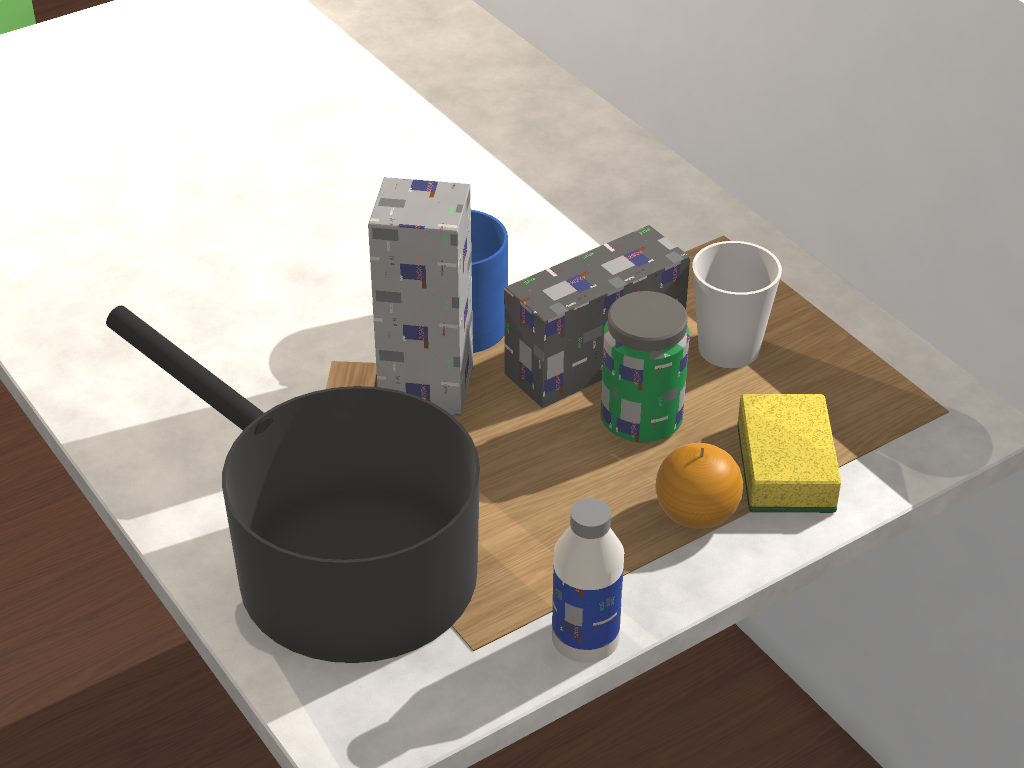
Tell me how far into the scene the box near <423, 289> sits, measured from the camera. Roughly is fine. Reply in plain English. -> Roughly 5 feet from the viewpoint.
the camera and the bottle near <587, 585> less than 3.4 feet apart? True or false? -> false
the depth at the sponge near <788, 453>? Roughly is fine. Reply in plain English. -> Its depth is about 5 feet.
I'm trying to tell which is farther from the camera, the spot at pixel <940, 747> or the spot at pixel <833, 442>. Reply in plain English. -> The spot at pixel <940, 747> is further away.
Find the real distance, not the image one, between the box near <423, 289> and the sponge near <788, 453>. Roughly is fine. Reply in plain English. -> My estimate is 1 foot.
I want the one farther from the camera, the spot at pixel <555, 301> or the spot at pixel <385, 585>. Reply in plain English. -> It's the spot at pixel <555, 301>.
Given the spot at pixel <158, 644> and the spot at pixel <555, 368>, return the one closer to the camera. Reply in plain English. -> The spot at pixel <555, 368> is nearer.
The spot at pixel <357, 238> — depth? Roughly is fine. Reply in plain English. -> Somewhere near 6 feet.
